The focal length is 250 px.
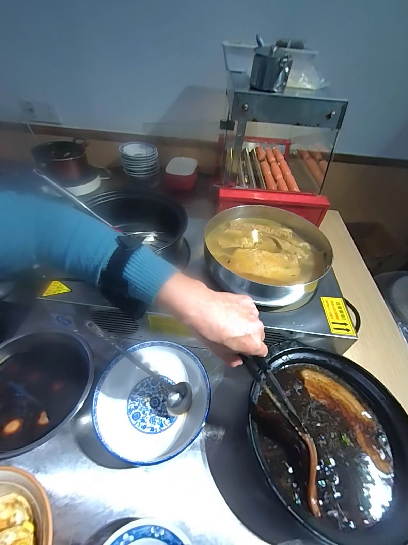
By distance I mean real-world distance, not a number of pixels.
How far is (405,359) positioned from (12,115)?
6.031 feet

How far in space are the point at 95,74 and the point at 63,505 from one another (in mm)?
1161

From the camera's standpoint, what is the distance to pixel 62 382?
484mm

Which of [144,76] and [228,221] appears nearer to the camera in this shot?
[228,221]

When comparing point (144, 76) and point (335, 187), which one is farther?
point (335, 187)

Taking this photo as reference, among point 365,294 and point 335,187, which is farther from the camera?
point 335,187

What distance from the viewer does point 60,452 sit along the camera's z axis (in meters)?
0.456

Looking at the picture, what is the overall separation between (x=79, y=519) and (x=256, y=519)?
0.938ft

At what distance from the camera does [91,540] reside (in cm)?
37.8

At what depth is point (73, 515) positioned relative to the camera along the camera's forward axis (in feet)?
1.284

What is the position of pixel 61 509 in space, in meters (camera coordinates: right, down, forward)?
(-0.231, 0.384, 0.392)

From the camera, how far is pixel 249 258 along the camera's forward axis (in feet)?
1.930

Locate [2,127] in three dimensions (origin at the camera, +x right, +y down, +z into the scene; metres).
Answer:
(-0.945, -0.678, 1.154)

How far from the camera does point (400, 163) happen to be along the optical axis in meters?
1.106

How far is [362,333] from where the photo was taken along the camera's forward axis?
2.178 ft

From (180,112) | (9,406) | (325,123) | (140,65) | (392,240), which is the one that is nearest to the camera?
(9,406)

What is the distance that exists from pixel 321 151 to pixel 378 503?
1.138 meters

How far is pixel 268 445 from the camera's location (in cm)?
42.3

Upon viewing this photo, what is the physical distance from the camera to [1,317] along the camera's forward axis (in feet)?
4.827

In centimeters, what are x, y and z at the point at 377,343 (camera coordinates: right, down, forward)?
(45.4, 18.7, 64.5)

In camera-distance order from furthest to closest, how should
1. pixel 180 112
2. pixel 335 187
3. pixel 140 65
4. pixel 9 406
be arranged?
pixel 335 187
pixel 180 112
pixel 140 65
pixel 9 406

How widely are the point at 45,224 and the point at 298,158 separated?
3.703ft

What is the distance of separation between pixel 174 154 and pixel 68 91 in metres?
0.464
